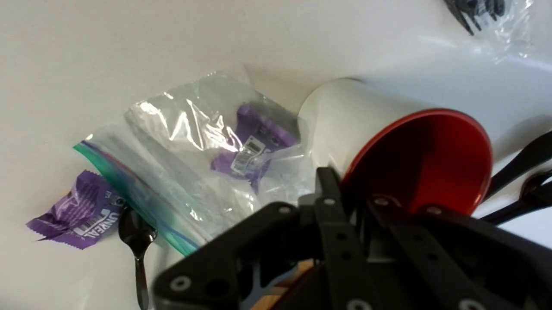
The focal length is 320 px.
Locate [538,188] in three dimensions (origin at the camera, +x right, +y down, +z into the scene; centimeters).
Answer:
(28.2, 3.4, 34.2)

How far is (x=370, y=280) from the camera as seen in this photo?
77 millimetres

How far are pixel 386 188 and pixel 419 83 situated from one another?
0.098m

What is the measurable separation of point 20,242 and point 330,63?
0.282m

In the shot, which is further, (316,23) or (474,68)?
(474,68)

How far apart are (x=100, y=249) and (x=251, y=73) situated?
19.8cm

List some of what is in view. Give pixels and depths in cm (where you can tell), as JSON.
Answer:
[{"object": "black spoon", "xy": [138, 241], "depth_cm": 26.6}, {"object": "clear zip bag", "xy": [186, 142]}]

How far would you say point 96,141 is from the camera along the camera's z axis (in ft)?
0.741

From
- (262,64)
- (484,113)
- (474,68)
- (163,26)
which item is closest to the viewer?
(163,26)

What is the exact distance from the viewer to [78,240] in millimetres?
248

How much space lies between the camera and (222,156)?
0.246 m

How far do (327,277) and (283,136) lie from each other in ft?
0.546

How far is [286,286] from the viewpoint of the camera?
121 millimetres

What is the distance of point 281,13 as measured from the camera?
0.211 meters

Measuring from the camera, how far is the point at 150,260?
0.286 metres

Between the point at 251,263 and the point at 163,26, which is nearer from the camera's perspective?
the point at 251,263

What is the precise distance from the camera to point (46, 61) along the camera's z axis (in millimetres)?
196

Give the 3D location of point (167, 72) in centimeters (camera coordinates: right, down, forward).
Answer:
(-7.4, -5.7, 21.4)
